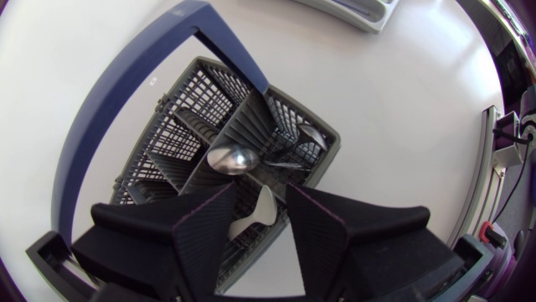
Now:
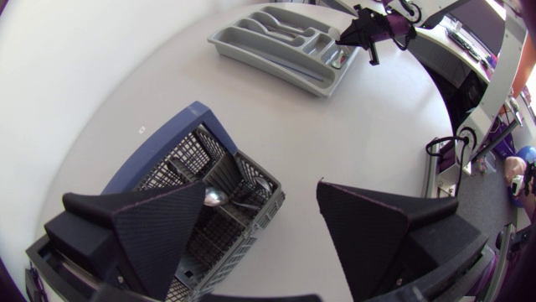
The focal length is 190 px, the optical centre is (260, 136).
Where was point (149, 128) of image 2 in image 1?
[164, 78]
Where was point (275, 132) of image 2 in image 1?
[316, 72]
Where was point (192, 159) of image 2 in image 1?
[208, 108]
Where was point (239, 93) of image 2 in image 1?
[269, 26]
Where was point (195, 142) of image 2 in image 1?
[210, 84]
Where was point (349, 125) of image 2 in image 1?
[405, 69]
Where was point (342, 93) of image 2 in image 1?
[393, 31]
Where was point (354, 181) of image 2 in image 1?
[411, 141]
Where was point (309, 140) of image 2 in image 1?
[359, 83]
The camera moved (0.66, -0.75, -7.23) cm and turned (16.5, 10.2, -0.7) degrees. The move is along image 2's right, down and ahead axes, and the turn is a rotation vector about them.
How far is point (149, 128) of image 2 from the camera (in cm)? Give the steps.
Same point in image 1: (164, 78)
Lens distortion: too large to triangulate
Estimated depth ≈ 39.5 cm
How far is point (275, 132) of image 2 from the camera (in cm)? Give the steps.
Same point in image 1: (316, 72)
Lens distortion: too large to triangulate
Estimated depth ≈ 36.3 cm
